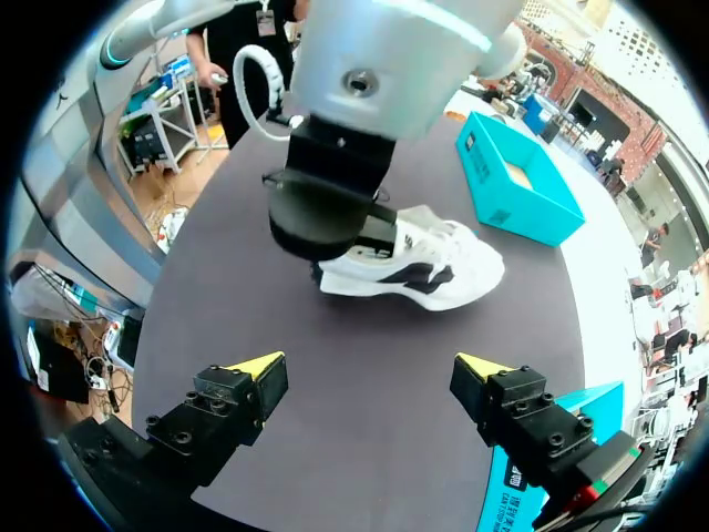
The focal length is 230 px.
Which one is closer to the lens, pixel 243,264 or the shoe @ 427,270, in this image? The shoe @ 427,270.
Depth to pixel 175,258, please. 329 millimetres.
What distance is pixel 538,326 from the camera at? 399 millimetres.
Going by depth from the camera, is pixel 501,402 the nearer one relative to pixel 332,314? Yes.
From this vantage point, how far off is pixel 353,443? 263 millimetres.
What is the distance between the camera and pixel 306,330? 327 millimetres.
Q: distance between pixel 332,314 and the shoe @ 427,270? 158 millimetres.
